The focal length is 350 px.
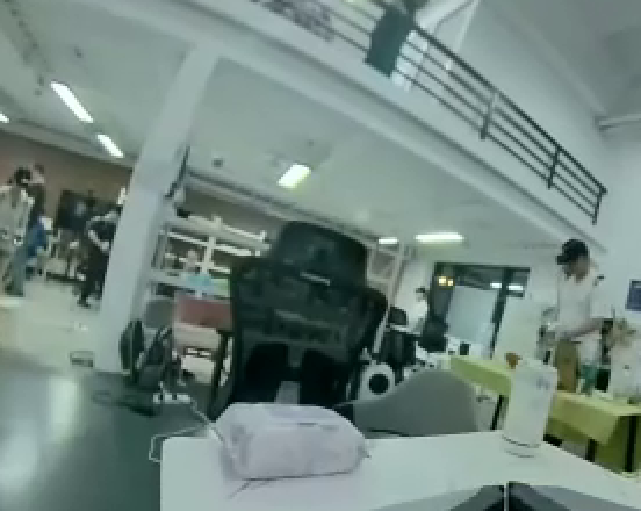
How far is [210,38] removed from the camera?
2871 millimetres

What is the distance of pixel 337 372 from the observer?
4.365ft

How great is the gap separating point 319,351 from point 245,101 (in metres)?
3.027

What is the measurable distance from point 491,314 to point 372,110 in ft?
16.413

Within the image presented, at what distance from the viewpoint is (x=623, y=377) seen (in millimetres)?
1260

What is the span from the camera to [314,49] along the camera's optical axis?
9.814ft

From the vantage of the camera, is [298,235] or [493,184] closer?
[298,235]

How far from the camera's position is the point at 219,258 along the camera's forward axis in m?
7.944

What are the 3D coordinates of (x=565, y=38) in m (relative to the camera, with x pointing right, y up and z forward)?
(3.159, 3.453, 4.028)

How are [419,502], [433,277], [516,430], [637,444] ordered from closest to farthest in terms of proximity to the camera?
[419,502]
[516,430]
[637,444]
[433,277]

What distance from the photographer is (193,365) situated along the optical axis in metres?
3.672

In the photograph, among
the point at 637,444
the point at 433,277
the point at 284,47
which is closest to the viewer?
the point at 637,444

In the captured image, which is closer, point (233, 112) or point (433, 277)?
point (233, 112)

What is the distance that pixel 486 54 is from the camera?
13.272 feet

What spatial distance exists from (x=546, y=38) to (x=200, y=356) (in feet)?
19.889

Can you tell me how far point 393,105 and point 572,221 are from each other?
3046 millimetres

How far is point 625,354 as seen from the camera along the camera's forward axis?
3.342 metres

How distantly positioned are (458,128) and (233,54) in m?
2.174

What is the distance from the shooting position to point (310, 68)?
3091mm

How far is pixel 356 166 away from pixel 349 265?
3.376 metres

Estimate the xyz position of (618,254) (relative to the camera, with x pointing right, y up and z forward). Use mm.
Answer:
(4409, 184, 4045)

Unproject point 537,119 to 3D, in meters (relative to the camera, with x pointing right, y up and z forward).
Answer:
(2.862, 2.101, 4.290)

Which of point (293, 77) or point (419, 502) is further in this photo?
point (293, 77)
